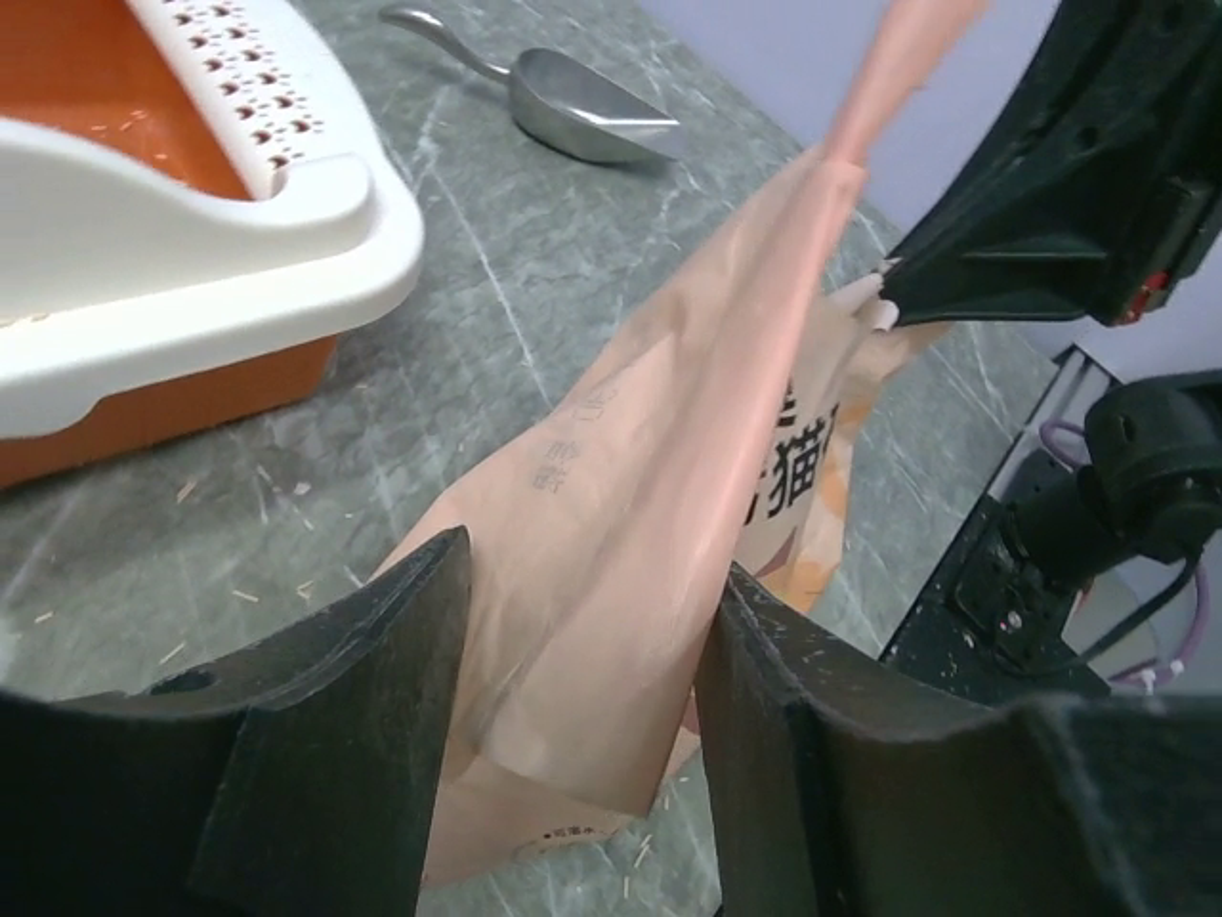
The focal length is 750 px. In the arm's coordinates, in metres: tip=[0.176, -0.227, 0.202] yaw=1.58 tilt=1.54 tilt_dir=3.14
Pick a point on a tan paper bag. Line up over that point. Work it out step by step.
Tan paper bag: at (548, 696)
Where the gripper would land: (578, 552)
Offset right in the picture ~ -0.006 m
Offset up in the picture ~ -0.033 m
Picture right, in the arm's axes = (cos(yaw), sin(yaw)) = (cos(1.58), sin(1.58)) = (-0.009, 1.000)
Picture up, in the arm's axes = (-sin(yaw), cos(yaw)) = (-1.000, -0.009)
Move = offset right * picture right + offset up * picture up = -0.006 * (-0.009, 1.000) + (-0.033) * (-1.000, -0.009) = (0.033, -0.006) m
New position = tip + move = (0.176, -0.227) + (0.033, -0.006) = (0.209, -0.233) m
Distance to move = sqrt(0.033**2 + (-0.006)**2) = 0.034 m
Lined up before the move (within 0.02 m)? 0.034 >= 0.02, so no
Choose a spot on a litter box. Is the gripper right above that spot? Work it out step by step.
Litter box: at (210, 214)
Where the gripper would land: (578, 552)
Offset right in the picture ~ -0.109 m
Offset up in the picture ~ 0.123 m
Picture right, in the arm's axes = (cos(yaw), sin(yaw)) = (cos(1.58), sin(1.58)) = (-0.009, 1.000)
Picture up, in the arm's axes = (-sin(yaw), cos(yaw)) = (-1.000, -0.009)
Move = offset right * picture right + offset up * picture up = -0.109 * (-0.009, 1.000) + 0.123 * (-1.000, -0.009) = (-0.122, -0.110) m
New position = tip + move = (0.176, -0.227) + (-0.122, -0.110) = (0.054, -0.337) m
Distance to move = sqrt((-0.122)**2 + (-0.110)**2) = 0.164 m
Lined up (within 0.02 m)? 0.164 >= 0.02, so no
